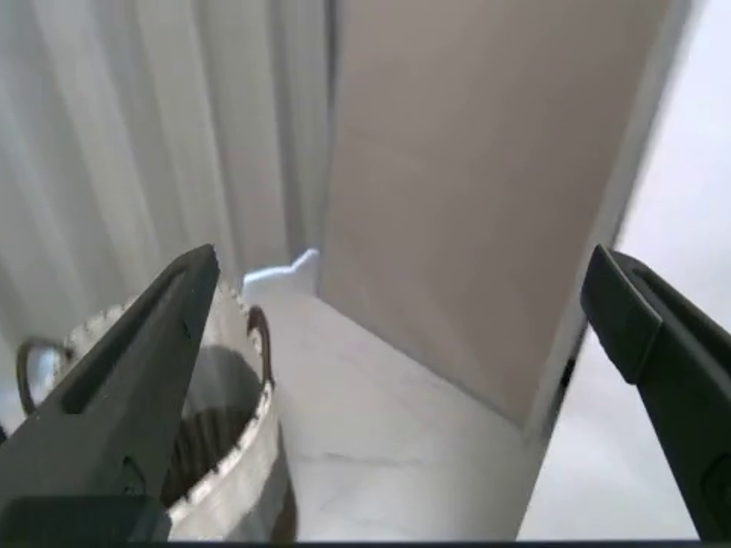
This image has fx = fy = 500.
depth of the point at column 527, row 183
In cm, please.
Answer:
Roughly 99.3 centimeters.
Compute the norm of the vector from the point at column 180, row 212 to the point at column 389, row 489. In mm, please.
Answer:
Roughly 978 millimeters.
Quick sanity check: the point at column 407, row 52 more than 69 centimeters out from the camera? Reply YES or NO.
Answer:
YES.
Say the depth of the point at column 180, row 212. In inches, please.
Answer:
Roughly 57.6 inches.
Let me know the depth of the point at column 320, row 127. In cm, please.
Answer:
Roughly 152.7 centimeters.
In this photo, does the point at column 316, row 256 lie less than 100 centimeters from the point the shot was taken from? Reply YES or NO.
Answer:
NO.
